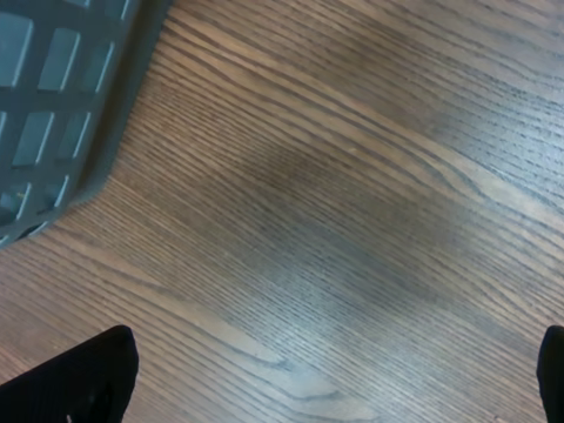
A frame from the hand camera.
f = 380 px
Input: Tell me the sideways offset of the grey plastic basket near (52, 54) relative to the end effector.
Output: Left by 11.9 cm.
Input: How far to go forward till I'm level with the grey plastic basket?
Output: 10.3 cm.
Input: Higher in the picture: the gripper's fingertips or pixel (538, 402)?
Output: The gripper's fingertips.
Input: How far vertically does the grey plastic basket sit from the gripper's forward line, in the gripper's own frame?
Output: Up by 6.2 cm.
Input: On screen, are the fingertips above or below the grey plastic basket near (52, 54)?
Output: Below.
